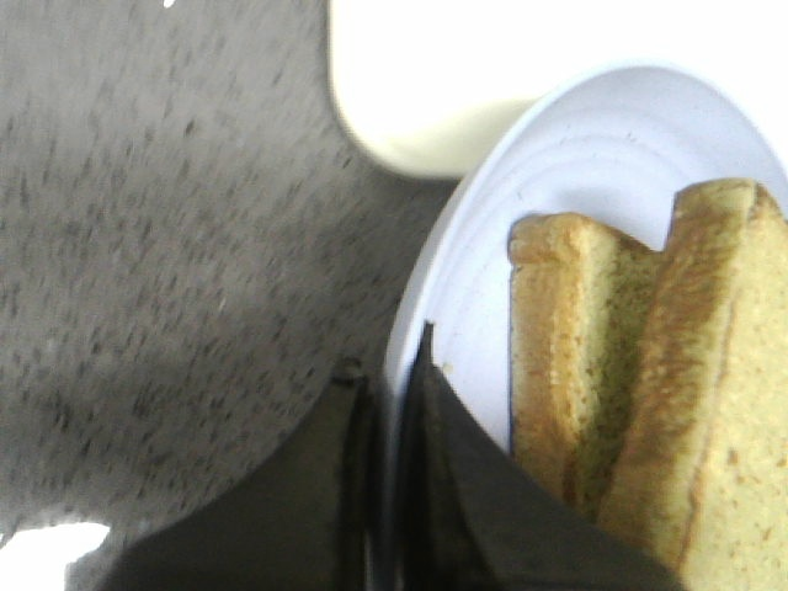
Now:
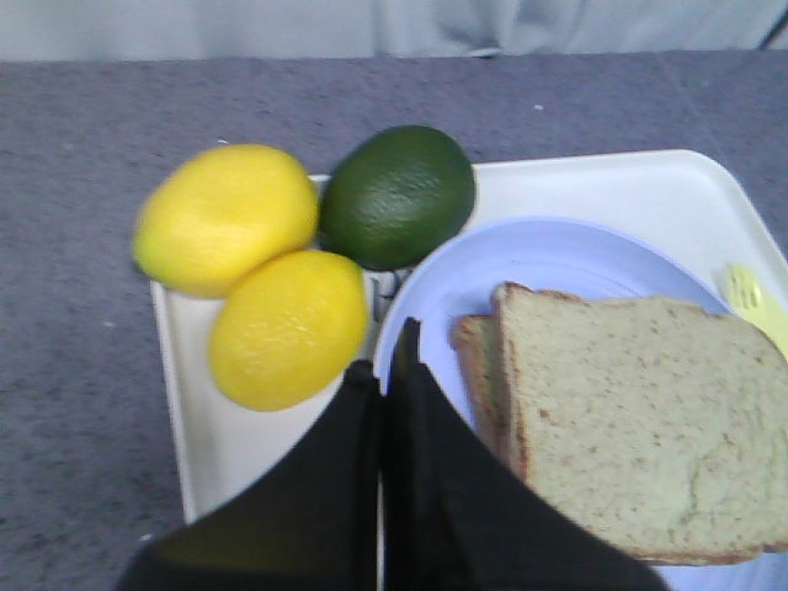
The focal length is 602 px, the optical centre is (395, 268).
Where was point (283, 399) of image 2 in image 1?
out of view
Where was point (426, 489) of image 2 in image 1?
on the gripper
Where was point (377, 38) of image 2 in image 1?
out of view
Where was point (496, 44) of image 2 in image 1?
out of view
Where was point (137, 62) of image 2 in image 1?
out of view
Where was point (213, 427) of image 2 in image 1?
out of view
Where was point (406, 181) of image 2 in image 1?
out of view
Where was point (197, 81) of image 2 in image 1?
out of view
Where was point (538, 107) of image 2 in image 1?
out of view
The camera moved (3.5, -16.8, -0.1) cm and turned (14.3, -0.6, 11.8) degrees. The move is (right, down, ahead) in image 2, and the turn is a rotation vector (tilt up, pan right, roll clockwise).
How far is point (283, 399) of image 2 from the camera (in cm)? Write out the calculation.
In image 1: out of view, so can't triangulate
Estimated depth ≈ 25.0 cm
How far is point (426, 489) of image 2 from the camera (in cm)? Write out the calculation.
In image 1: it moves with the camera, so can't triangulate
Estimated depth ≈ 7.7 cm
